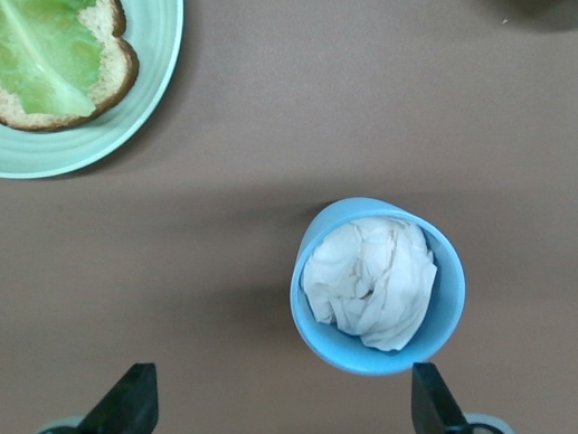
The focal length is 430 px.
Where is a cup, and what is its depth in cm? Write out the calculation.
Location: (340, 349)
Edges: (295, 263), (459, 317)
Apparent span = √((459 − 295)² + (317 − 263)²) = 173 px
Real span ≈ 8.0 cm
Depth = focal length × real span / apparent span = 430 × 8.0 / 173 = 19.9 cm
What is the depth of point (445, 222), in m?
0.297
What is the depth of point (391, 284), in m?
0.221
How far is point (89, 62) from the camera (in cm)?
23.7
